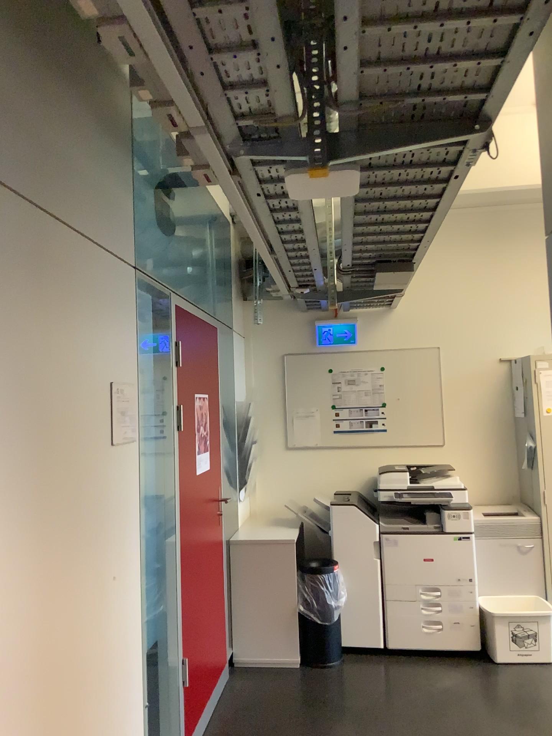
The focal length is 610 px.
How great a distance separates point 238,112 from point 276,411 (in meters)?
3.42

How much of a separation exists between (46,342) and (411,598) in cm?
314

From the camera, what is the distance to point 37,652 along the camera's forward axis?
150 centimetres

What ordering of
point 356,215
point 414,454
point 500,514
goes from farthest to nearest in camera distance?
point 414,454, point 500,514, point 356,215

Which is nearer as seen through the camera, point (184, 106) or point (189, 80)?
point (189, 80)

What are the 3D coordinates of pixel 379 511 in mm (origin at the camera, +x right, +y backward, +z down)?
(703, -4105, 1018)

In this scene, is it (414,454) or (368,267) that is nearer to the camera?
(368,267)

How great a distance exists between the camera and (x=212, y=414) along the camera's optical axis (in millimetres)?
3555

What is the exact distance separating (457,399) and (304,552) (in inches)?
65.3

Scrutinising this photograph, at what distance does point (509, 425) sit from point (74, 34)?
3.88 meters

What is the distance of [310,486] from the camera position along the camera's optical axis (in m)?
4.73

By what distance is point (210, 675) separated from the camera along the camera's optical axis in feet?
10.3

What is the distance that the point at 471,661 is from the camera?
3.73 meters

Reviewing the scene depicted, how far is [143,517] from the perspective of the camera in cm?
262

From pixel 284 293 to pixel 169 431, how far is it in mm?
1540

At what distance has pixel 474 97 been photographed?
4.74 feet

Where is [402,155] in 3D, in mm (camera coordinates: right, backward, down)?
(369, -1769, -592)

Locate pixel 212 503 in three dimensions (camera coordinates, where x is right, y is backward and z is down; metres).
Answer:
(-0.35, -3.43, 0.80)

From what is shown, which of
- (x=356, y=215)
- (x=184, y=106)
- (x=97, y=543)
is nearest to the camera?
(x=184, y=106)

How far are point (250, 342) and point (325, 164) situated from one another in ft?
10.4

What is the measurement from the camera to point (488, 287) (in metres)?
4.66

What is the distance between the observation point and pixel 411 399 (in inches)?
184

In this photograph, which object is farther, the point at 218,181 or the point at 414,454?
the point at 414,454
